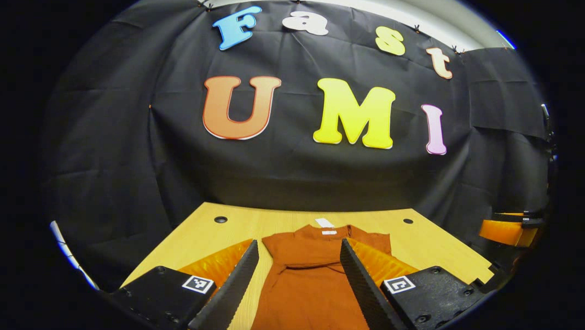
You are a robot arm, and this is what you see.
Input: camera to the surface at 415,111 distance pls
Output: 662 millimeters
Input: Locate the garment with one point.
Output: 310,291
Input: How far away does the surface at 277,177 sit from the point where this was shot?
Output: 707 millimeters
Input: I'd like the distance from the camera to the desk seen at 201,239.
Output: 453 millimeters
